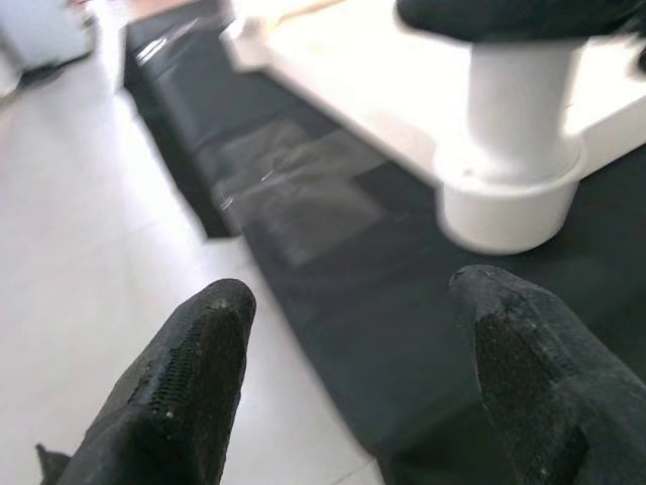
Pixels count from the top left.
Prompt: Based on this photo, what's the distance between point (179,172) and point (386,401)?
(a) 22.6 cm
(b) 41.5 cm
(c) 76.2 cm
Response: c

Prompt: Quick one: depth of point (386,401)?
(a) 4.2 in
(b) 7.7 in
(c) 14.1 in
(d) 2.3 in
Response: b

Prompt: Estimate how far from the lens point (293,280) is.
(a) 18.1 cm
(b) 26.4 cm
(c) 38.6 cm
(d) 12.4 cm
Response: b

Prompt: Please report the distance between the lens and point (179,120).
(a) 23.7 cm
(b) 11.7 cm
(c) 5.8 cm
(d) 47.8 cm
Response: d

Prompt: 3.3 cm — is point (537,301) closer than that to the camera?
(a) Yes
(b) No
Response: b

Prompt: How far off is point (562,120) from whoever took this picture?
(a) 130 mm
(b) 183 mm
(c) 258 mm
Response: b

